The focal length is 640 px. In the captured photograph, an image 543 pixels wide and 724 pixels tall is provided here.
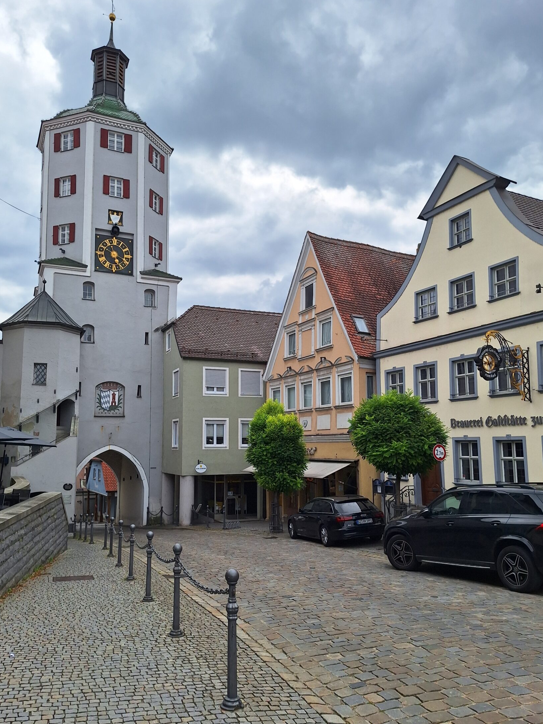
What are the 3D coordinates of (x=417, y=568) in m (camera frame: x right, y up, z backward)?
(3.11, -4.41, -13.63)

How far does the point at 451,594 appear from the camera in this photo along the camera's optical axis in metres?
10.8

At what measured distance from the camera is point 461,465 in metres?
20.8

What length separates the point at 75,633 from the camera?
26.7 feet

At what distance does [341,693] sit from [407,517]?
8.03 metres

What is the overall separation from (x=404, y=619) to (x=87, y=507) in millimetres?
20610

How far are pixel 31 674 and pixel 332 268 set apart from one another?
25243mm

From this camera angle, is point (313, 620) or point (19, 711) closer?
point (19, 711)

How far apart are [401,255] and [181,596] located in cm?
2612

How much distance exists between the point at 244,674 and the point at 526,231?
16.1 meters

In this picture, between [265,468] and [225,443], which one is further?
[225,443]

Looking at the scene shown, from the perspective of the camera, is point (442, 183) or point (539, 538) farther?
point (442, 183)

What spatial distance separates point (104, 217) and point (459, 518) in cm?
3411

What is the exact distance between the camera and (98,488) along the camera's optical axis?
31.1 metres

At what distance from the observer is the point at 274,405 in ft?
96.2

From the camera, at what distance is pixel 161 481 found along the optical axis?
39.9m

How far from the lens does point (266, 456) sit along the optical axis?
2744 cm

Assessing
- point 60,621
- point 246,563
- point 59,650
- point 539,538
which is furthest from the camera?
point 246,563

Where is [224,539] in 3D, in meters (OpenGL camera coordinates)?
(-1.77, -6.70, -23.98)

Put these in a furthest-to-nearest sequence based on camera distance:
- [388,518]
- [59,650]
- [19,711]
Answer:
[388,518]
[59,650]
[19,711]

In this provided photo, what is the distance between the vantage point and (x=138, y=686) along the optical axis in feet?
20.2

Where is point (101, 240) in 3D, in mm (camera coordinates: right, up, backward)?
(-10818, 7763, -40874)

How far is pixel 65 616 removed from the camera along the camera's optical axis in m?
9.16
